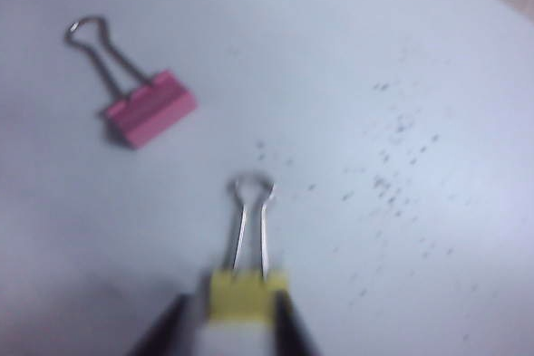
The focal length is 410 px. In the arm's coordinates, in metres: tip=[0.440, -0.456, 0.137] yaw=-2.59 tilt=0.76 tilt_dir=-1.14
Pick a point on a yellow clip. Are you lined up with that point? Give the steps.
Yellow clip: at (247, 293)
Where the gripper would land if lowered vertically: (231, 287)
Error right in the picture ≈ 0.005 m
Error up in the picture ≈ -0.001 m
Picture right, in the arm's axes = (cos(yaw), sin(yaw)) = (cos(-2.59), sin(-2.59)) = (-0.852, -0.524)
Picture up, in the arm's axes = (-sin(yaw), cos(yaw)) = (0.524, -0.852)
Move = error right * picture right + error up * picture up = 0.005 * (-0.852, -0.524) + (-0.001) * (0.524, -0.852) = (-0.005, -0.002) m
Target = tip + move = (0.440, -0.456) + (-0.005, -0.002) = (0.435, -0.458) m
Distance to move = sqrt((-0.005)^2 + (-0.002)^2) = 0.005 m
Lined up (within 0.02 m)? 0.005 < 0.02, so yes
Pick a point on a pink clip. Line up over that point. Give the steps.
Pink clip: at (147, 108)
Where the gripper would land if lowered vertically: (231, 287)
Error right in the picture ≈ -0.031 m
Error up in the picture ≈ 0.057 m
Picture right, in the arm's axes = (cos(yaw), sin(yaw)) = (cos(-2.59), sin(-2.59)) = (-0.852, -0.524)
Picture up, in the arm's axes = (-sin(yaw), cos(yaw)) = (0.524, -0.852)
Move = error right * picture right + error up * picture up = -0.031 * (-0.852, -0.524) + 0.057 * (0.524, -0.852) = (0.056, -0.032) m
Target = tip + move = (0.440, -0.456) + (0.056, -0.032) = (0.496, -0.488) m
Distance to move = sqrt(0.056^2 + (-0.032)^2) = 0.064 m
Already lined up (within 0.02 m)? 0.064 >= 0.02, so no
